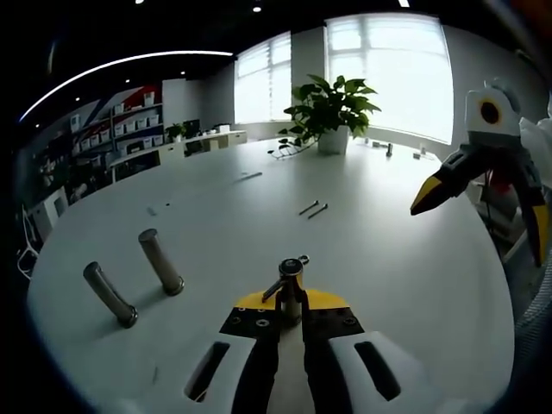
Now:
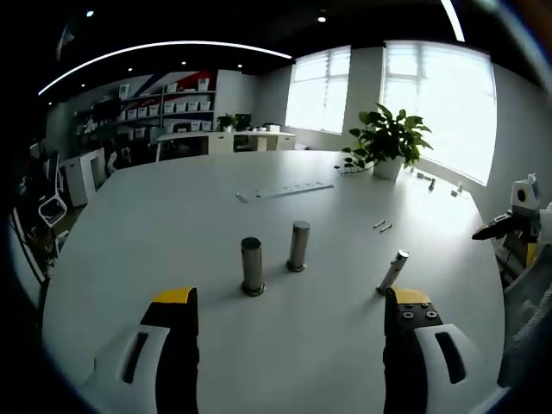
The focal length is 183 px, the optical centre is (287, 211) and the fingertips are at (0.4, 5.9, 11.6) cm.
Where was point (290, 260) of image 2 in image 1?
[162, 282]
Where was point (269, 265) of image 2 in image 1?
[148, 288]
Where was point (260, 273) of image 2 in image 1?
[117, 301]
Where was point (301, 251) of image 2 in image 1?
[165, 270]
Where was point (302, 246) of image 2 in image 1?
[161, 264]
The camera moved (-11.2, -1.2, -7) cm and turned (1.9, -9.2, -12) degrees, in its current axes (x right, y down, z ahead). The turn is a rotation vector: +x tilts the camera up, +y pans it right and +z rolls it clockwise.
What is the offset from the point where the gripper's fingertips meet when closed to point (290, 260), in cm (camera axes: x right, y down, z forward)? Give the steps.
Match in image 1: (162, 282)
Lens distortion: too large to triangulate
Estimated depth ≈ 22.1 cm
Right of the camera ≈ 0.3 cm
Down from the camera ≈ 6.2 cm
Offset = (right, down, depth) - fingertips = (0.3, 6.2, 22.1) - (0.4, 5.9, 11.6) = (-0.1, 0.3, 10.5) cm
Between the fingers? no
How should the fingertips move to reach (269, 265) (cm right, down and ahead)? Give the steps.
Match in image 1: (148, 288)
Lens distortion: too large to triangulate
Estimated depth ≈ 22.7 cm
Right of the camera ≈ -2.4 cm
Down from the camera ≈ 7.0 cm
Offset = (right, down, depth) - fingertips = (-2.4, 7.0, 22.7) - (0.4, 5.9, 11.6) = (-2.8, 1.1, 11.1) cm
Between the fingers? no
